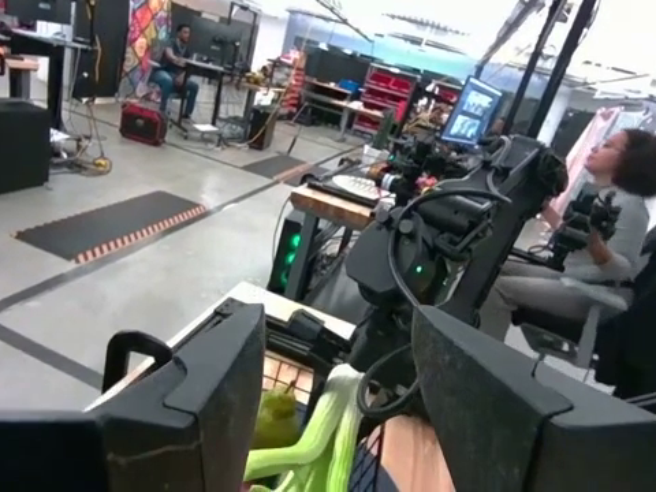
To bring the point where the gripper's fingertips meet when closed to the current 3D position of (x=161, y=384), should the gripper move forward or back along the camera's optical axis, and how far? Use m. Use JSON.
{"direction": "back", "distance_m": 0.046}

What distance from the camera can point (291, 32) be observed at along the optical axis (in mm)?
5306

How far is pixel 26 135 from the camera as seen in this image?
2961 mm

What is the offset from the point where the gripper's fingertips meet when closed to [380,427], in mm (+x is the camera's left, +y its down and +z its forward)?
(-69, 237, 518)

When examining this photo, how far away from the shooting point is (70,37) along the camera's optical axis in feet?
11.772

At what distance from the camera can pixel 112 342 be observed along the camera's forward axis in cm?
61.4

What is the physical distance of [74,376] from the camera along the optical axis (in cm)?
166.5

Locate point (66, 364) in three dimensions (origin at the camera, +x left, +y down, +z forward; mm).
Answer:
(1052, 475, 1709)

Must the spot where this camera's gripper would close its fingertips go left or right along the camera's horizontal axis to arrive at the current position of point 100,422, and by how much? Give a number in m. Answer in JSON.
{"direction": "left", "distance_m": 0.023}

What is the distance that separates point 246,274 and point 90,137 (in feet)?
8.557

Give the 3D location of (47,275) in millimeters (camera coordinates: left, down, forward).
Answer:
(1466, 153, 2219)

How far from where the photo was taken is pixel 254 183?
465.1cm

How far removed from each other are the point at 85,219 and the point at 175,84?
295.4 cm

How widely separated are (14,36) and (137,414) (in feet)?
14.311

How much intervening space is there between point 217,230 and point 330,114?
2.811 meters

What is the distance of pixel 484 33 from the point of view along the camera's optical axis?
495.2 centimetres

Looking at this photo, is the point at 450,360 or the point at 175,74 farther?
the point at 175,74

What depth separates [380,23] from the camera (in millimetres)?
5151

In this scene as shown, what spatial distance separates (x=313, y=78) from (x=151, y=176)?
2.480m

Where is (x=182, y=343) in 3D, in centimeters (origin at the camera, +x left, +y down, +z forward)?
(22.4, 15.0, 66.6)

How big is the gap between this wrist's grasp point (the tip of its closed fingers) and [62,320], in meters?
2.213

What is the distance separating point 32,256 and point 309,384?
2316 mm

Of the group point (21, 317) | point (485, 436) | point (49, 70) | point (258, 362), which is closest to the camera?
point (485, 436)

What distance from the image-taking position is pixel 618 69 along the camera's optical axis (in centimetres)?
464.8

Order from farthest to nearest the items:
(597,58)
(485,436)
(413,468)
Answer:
1. (597,58)
2. (413,468)
3. (485,436)

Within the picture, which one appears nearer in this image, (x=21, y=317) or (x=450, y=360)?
(x=450, y=360)

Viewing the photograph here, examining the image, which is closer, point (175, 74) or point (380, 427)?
point (380, 427)
